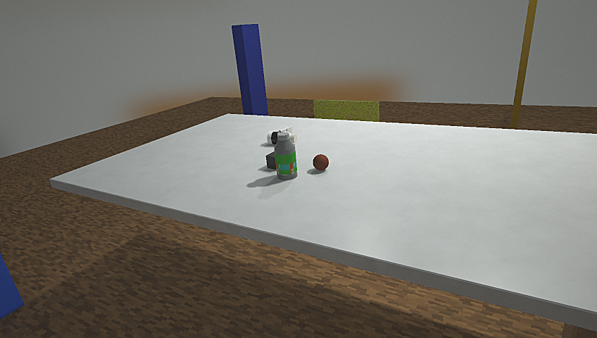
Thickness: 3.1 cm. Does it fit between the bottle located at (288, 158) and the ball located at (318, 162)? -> yes
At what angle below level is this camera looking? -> 22 degrees
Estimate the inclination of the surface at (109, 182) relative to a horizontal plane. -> 0 degrees
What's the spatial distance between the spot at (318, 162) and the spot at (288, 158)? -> 8.8 cm
